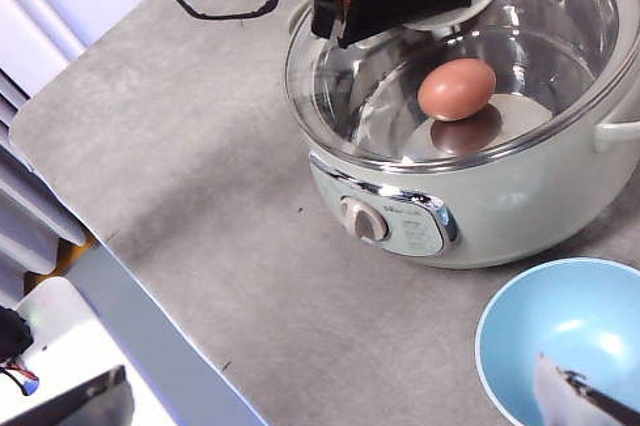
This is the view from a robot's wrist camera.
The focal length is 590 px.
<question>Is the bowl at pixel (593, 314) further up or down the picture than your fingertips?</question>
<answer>In the picture, the bowl at pixel (593, 314) appears further up.</answer>
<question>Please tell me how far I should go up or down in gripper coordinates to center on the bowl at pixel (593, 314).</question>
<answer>The gripper's vertical error to the bowl at pixel (593, 314), expressed in its own frame, is 9.4cm down.</answer>
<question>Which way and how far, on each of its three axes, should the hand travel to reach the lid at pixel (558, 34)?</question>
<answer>Along the gripper's own axes, the lid at pixel (558, 34) is offset from the fingertips by 16.4cm right, 7.5cm up and 36.2cm forward.</answer>
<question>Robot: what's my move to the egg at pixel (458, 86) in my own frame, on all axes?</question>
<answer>To touch the egg at pixel (458, 86), the robot must shift its gripper 8.5cm right, 4.0cm up and 32.3cm forward.</answer>
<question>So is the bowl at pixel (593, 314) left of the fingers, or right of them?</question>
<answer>To bring the tool in line with the bowl at pixel (593, 314), nudge it right.</answer>
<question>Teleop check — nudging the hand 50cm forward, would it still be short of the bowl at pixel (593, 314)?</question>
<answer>no</answer>
